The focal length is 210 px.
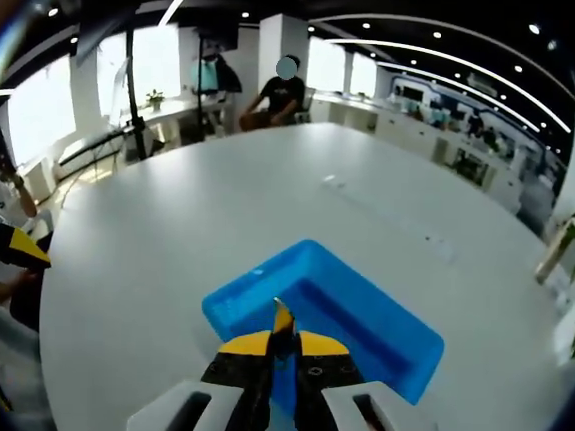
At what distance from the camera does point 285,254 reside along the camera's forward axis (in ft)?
0.63

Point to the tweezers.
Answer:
(282, 318)

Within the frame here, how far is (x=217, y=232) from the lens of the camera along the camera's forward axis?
288 mm

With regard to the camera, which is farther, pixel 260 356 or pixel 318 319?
pixel 318 319

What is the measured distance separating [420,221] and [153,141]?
2284mm

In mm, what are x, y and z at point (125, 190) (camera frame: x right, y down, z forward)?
(-373, -64, 384)

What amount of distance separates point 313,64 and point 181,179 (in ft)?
14.74

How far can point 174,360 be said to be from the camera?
0.456 ft

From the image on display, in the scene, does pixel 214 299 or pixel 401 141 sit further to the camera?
pixel 401 141

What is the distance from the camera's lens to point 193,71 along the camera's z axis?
1.46m

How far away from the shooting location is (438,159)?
2032mm

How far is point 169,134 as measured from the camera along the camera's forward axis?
2.36 meters

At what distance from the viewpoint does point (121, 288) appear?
0.19 metres

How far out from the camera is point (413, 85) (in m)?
3.87

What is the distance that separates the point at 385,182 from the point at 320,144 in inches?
10.98

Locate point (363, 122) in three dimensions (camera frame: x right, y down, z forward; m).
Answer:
(1.141, -1.412, 2.834)

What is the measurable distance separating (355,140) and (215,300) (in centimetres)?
78.1

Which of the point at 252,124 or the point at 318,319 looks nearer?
the point at 318,319

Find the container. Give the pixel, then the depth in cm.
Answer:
(381, 343), 16.2 cm
